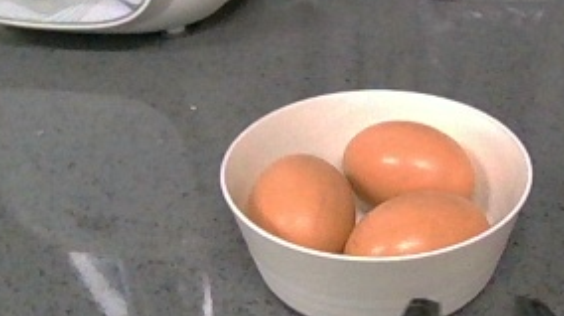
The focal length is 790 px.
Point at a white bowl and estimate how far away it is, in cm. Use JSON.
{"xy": [358, 293], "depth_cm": 26.7}
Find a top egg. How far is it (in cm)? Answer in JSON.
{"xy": [394, 158], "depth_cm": 32.4}
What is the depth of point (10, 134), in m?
0.412
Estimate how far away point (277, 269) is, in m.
0.277
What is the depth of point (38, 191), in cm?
36.7
